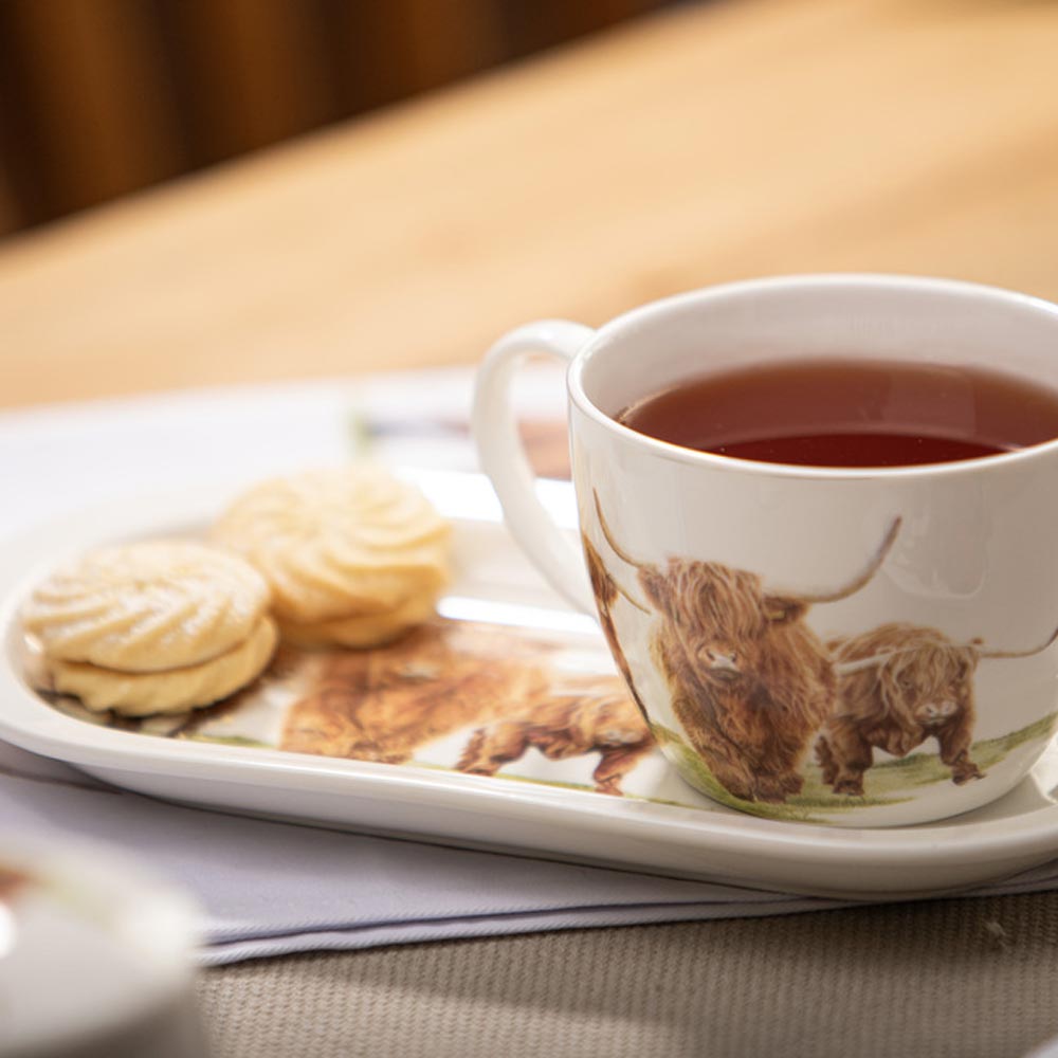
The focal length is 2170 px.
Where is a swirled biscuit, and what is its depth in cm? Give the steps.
Location: (146, 607)
Opposite edges: (23, 618), (267, 595)
Size in the image = √((267 - 23)² + (618 - 595)²) = 245 px
Physical size ≈ 4.6 cm
Depth = focal length × physical size / size in the image = 2170 × 4.6 / 245 = 40.7 cm
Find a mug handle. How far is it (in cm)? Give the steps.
Location: (513, 455)
Opposite edges: (511, 332), (577, 607)
Size in the image = √((577 - 511)² + (607 - 332)²) = 283 px
Physical size ≈ 5.5 cm
Depth = focal length × physical size / size in the image = 2170 × 5.5 / 283 = 42.2 cm
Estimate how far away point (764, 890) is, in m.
0.364
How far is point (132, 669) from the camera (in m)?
0.406
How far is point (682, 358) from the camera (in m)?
0.409
